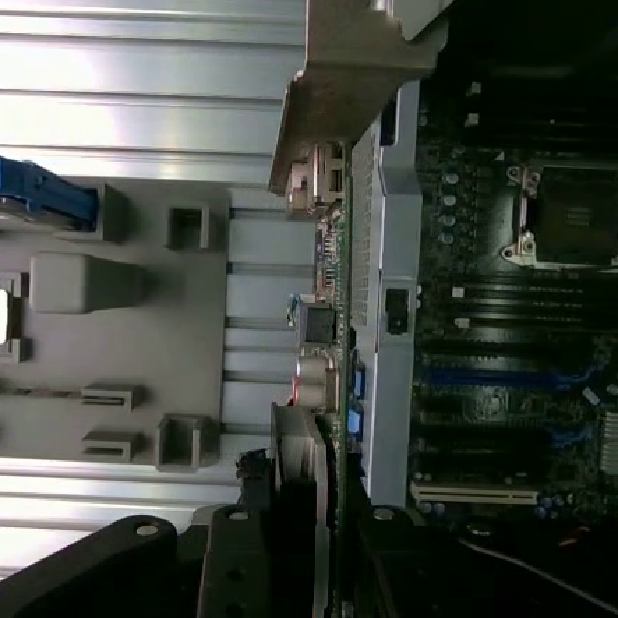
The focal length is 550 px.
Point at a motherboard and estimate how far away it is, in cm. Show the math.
Location: (567, 367)
Edge pixels: (562, 84), (562, 518)
Span in the image = 518 − 84 = 434 px
True span ≈ 30.3 cm
Depth = focal length × true span ÷ span in the image = 550 × 30.3 ÷ 434 = 38.4 cm
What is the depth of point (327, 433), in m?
0.14
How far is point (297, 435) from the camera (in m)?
0.13
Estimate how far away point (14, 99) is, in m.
0.40
